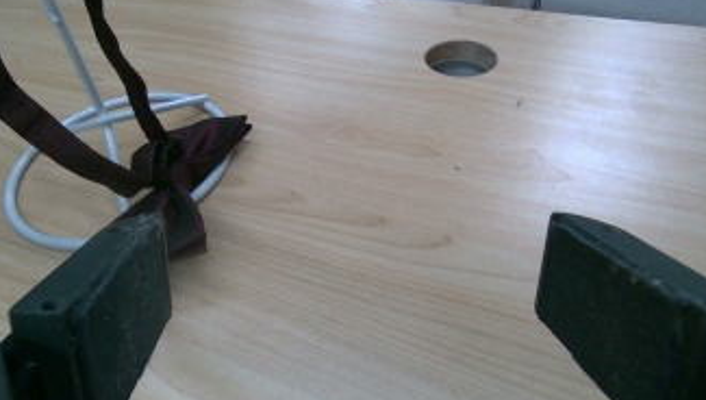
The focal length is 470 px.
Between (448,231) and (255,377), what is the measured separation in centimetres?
11.2

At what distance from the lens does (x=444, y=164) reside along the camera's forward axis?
264mm

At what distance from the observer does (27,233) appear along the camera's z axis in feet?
0.768

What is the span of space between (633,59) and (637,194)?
127mm

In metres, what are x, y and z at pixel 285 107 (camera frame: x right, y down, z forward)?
(-0.044, -0.060, 0.307)

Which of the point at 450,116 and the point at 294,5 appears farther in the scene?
the point at 294,5

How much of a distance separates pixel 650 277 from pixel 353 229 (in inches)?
6.62

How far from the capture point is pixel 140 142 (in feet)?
0.946

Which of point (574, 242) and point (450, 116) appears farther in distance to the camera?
point (450, 116)

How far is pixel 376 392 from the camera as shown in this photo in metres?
0.179

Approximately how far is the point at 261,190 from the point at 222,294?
2.63 inches

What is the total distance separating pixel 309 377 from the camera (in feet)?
0.601

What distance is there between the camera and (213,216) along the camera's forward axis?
24.4 centimetres

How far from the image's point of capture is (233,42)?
37.3 centimetres

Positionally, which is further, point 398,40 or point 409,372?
point 398,40

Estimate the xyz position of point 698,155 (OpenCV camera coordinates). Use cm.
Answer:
(17.9, -2.3, 26.0)

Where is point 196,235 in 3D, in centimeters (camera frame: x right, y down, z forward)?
(-7.1, 1.6, 21.0)

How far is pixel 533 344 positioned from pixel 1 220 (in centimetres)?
27.8

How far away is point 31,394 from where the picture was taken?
0.059 m

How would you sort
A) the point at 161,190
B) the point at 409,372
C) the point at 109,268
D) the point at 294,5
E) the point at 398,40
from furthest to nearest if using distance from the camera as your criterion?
the point at 294,5, the point at 398,40, the point at 161,190, the point at 409,372, the point at 109,268

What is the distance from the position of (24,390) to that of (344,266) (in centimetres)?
16.6

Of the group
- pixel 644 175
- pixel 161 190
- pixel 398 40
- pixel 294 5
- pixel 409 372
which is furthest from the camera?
pixel 294 5

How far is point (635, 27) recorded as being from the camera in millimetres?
353
